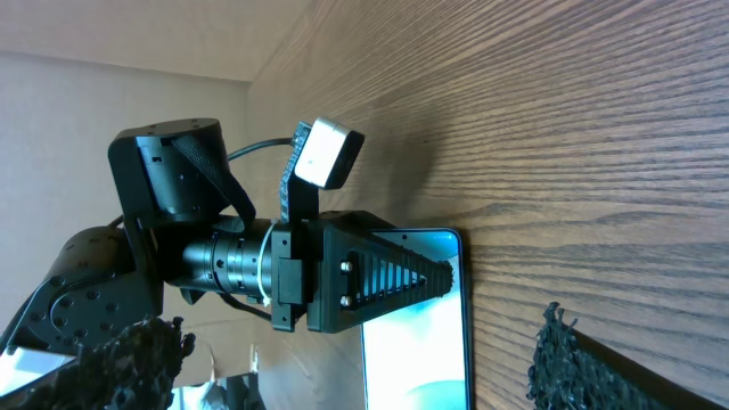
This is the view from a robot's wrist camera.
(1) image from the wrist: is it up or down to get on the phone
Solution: Down.
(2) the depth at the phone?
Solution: Approximately 28.8 centimetres.
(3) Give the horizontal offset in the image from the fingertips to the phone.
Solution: Right 4.2 centimetres.
